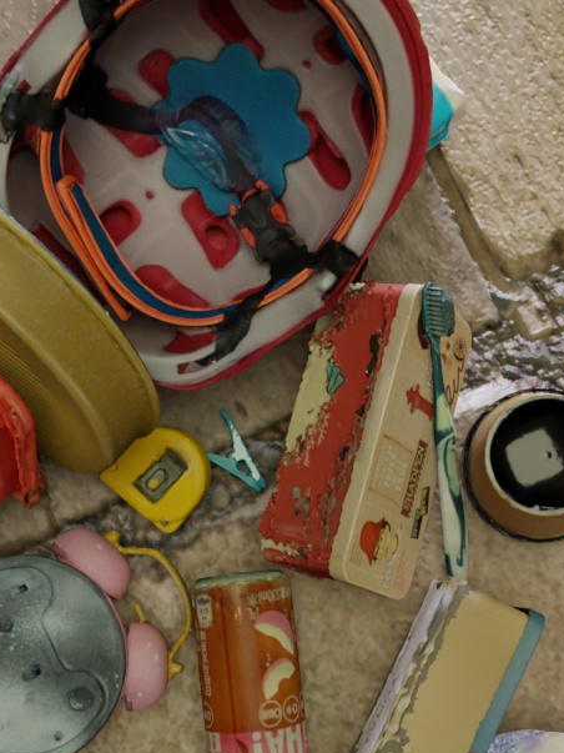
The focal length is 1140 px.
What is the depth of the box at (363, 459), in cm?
65.2
